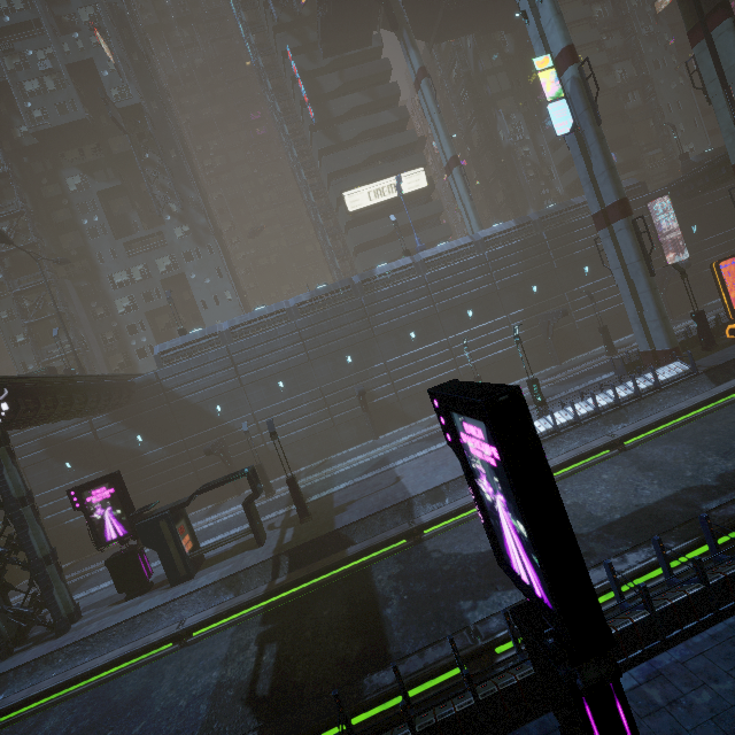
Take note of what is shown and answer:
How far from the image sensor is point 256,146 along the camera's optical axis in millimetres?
68250

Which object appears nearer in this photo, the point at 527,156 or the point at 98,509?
the point at 98,509

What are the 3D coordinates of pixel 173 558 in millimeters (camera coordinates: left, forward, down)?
(9190, 17453, 9081)

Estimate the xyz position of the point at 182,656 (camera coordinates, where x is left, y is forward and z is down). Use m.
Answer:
(6.97, 13.82, 10.86)

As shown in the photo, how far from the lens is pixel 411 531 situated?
50.4 feet

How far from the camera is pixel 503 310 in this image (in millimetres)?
33594

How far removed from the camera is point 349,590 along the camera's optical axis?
13945mm

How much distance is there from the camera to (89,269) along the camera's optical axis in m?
43.7

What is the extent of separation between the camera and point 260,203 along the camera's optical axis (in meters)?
69.2

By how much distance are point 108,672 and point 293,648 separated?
27.0 ft

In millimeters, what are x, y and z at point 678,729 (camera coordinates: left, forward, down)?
(-4745, 5613, 5534)

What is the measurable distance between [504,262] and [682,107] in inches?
1688

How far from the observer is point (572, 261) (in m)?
34.2

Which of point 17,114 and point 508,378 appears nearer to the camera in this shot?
point 508,378

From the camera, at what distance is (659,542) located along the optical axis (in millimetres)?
7680

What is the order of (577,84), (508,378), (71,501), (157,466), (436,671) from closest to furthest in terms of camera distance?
1. (436,671)
2. (71,501)
3. (577,84)
4. (157,466)
5. (508,378)

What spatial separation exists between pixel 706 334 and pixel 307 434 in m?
28.1

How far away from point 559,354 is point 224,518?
103 ft

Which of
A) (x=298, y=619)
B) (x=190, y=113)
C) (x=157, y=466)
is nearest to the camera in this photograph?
(x=298, y=619)

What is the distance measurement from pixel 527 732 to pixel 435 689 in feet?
9.49

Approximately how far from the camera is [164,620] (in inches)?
623

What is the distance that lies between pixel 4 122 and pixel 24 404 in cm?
4259

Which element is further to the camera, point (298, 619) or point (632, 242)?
point (632, 242)
